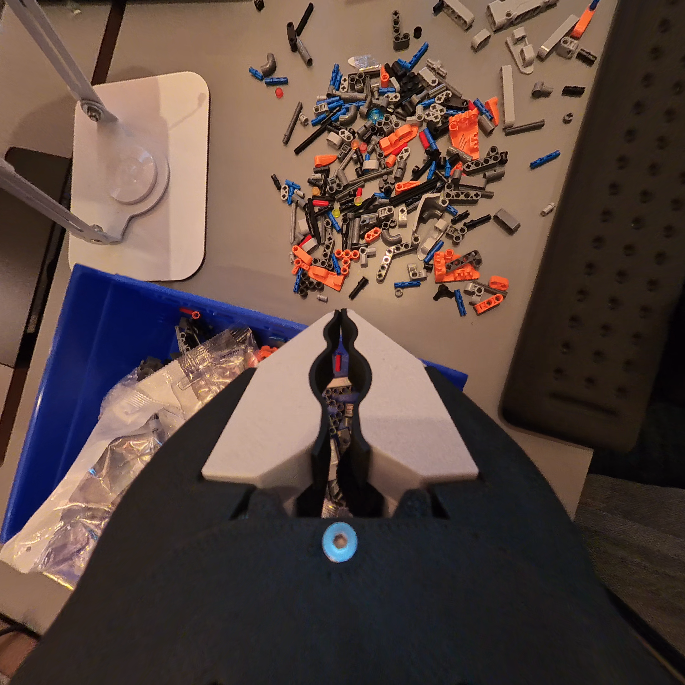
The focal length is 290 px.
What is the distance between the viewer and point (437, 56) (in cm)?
27.3

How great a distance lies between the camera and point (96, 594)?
47 millimetres

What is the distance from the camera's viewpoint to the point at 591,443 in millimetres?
227

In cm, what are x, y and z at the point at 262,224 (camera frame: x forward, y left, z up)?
(29.6, 8.3, 12.1)

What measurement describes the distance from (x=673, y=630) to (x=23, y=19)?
171.7 cm

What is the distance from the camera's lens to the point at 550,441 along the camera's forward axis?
0.247 meters

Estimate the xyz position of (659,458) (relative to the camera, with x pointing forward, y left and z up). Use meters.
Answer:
(0.329, -0.362, -0.133)

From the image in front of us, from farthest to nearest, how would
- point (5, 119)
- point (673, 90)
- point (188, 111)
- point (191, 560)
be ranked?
1. point (5, 119)
2. point (188, 111)
3. point (673, 90)
4. point (191, 560)

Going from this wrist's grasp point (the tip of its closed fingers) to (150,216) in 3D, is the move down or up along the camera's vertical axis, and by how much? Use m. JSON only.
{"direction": "up", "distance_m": 0.121}

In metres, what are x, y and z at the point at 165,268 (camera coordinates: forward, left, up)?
(0.308, 0.189, 0.079)

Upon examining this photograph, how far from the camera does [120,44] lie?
0.330 m

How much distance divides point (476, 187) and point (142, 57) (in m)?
0.397

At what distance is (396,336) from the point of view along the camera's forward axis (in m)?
0.271

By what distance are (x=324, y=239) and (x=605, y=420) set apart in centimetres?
28.1

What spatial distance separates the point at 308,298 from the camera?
0.286m

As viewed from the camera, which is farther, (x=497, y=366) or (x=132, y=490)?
(x=497, y=366)

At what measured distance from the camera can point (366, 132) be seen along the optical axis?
0.903ft

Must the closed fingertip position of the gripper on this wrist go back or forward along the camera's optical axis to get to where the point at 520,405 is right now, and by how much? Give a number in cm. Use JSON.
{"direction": "forward", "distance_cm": 8.3}

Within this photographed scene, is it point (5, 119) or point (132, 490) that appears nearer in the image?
point (132, 490)

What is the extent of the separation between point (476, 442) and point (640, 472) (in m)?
0.452

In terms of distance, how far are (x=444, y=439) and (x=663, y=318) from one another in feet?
0.884

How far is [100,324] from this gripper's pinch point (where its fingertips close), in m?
0.211

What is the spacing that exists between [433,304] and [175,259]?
271 mm

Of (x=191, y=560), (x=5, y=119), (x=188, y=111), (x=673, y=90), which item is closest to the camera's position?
(x=191, y=560)

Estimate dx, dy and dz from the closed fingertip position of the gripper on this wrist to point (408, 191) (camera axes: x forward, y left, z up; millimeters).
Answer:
(117, -61, 126)

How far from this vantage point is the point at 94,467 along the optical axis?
0.625 ft
